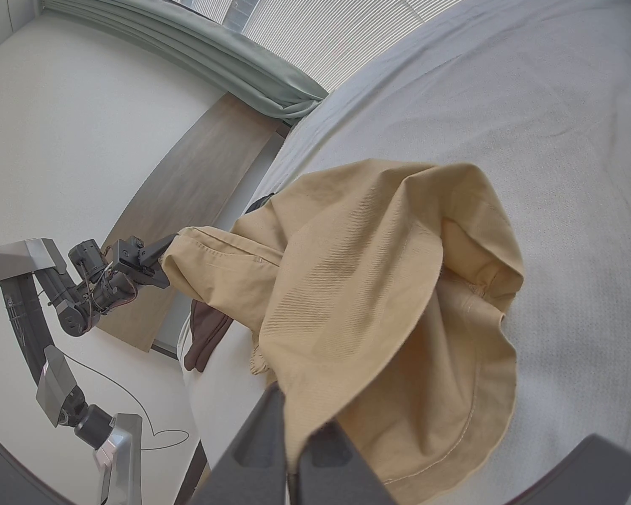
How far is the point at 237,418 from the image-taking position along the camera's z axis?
9.48 inches

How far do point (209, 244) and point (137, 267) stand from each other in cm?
13.5

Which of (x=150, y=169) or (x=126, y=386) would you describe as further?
(x=150, y=169)

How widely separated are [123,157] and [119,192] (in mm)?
192

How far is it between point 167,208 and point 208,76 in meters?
0.84

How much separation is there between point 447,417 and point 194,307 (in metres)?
0.61

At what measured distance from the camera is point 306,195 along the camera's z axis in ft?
0.71

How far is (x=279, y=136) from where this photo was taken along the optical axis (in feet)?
4.23

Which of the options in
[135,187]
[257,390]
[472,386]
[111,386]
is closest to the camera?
[472,386]

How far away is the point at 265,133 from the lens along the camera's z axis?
1196 mm

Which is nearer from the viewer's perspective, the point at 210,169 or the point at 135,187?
the point at 135,187

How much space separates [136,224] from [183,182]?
0.982 feet

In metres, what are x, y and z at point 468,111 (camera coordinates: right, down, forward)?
(0.186, -0.169, 0.208)

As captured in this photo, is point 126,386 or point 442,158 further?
point 126,386

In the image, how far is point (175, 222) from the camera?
2.830ft

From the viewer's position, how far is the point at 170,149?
36.04 inches

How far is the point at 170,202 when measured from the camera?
33.85 inches

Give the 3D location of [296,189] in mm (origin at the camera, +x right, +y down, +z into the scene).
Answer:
(-19, -67, 227)

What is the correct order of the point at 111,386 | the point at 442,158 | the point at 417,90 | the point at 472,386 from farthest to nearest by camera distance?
the point at 111,386 > the point at 417,90 > the point at 442,158 > the point at 472,386

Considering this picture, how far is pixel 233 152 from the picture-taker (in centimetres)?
107.8

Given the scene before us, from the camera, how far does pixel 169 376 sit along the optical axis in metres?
0.73

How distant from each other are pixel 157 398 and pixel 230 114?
1525 mm

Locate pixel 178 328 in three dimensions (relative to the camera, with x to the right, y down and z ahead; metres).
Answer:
(-0.598, 0.333, 0.814)
